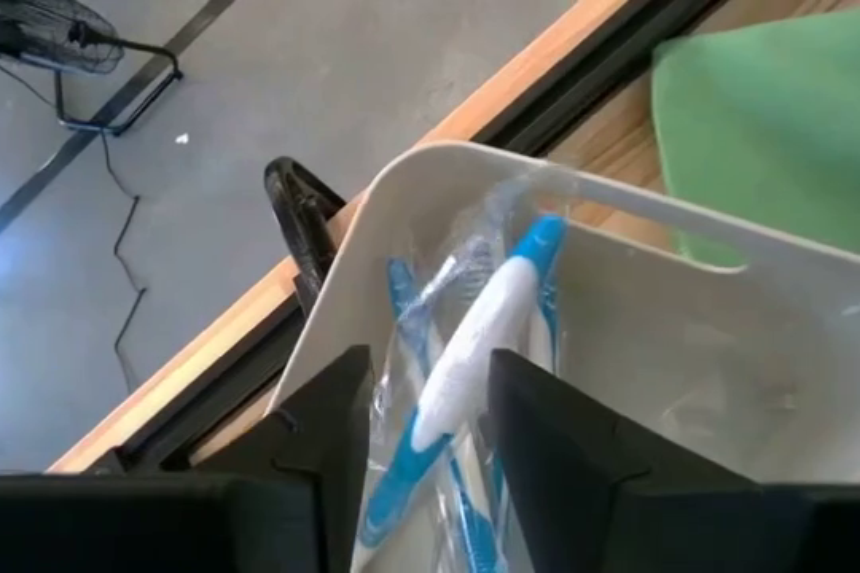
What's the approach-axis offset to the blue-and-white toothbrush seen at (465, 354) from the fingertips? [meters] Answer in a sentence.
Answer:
Ignoring sideways offset, the blue-and-white toothbrush seen at (465, 354) is ahead of the fingertips along the gripper's pointing direction by 0.021 m.
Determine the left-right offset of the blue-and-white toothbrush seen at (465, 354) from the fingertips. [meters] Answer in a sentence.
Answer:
Measured left/right from the fingertips, the blue-and-white toothbrush seen at (465, 354) sits 0.010 m to the right.
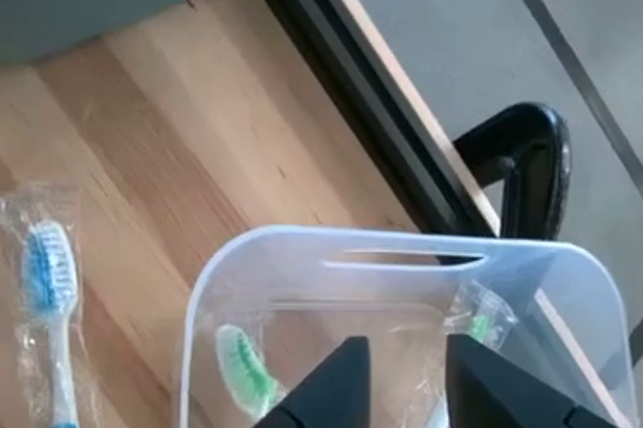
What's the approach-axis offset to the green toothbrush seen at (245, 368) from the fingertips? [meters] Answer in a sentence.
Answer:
Ignoring sideways offset, the green toothbrush seen at (245, 368) is ahead of the fingertips along the gripper's pointing direction by 0.068 m.
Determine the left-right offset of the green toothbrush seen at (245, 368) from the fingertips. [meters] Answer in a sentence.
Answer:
Measured left/right from the fingertips, the green toothbrush seen at (245, 368) sits 0.050 m to the left.
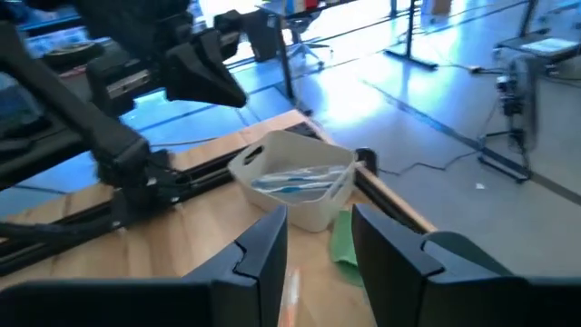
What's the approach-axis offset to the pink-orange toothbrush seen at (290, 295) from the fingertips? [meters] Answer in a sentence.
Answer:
Ignoring sideways offset, the pink-orange toothbrush seen at (290, 295) is ahead of the fingertips along the gripper's pointing direction by 0.209 m.
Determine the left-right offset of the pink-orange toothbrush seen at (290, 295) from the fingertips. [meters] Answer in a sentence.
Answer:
Measured left/right from the fingertips, the pink-orange toothbrush seen at (290, 295) sits 0.019 m to the left.
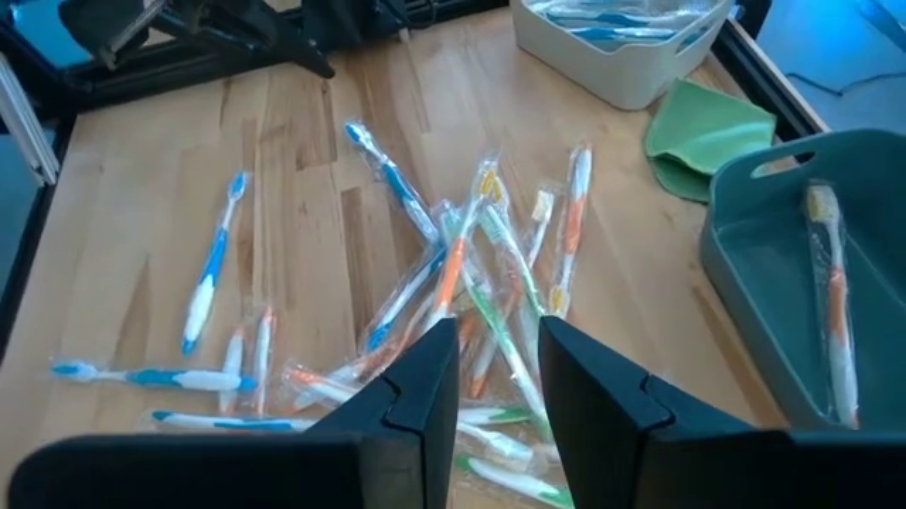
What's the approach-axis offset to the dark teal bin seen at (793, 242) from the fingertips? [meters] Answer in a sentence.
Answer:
Ignoring sideways offset, the dark teal bin seen at (793, 242) is ahead of the fingertips along the gripper's pointing direction by 0.242 m.
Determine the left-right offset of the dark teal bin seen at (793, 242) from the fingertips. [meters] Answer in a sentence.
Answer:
Measured left/right from the fingertips, the dark teal bin seen at (793, 242) sits 0.249 m to the right.
